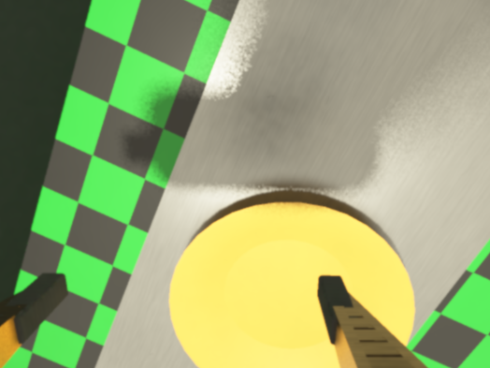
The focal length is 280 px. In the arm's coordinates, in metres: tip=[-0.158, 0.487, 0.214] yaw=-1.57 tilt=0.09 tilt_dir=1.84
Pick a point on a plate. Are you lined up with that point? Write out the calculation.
Plate: pixel (271, 290)
Going straight down, the gripper lands at: (244, 168)
Offset right in the picture ≈ 0.026 m
Offset up in the picture ≈ -0.118 m
Picture right, in the arm's axes = (cos(yaw), sin(yaw)) = (cos(-1.57), sin(-1.57)) = (0.001, -1.000)
Picture up, in the arm's axes = (-sin(yaw), cos(yaw)) = (1.000, 0.001)
Move = offset right × picture right + offset up × picture up = 0.026 × (0.001, -1.000) + (-0.118) × (1.000, 0.001) = (-0.118, -0.026) m
Goal = tip + move = (-0.158, 0.487) + (-0.118, -0.026) = (-0.276, 0.461) m
Distance to move = √((-0.118)² + (-0.026)²) = 0.121 m
Lined up (within 0.02 m)? 0.121 ≥ 0.02, so no
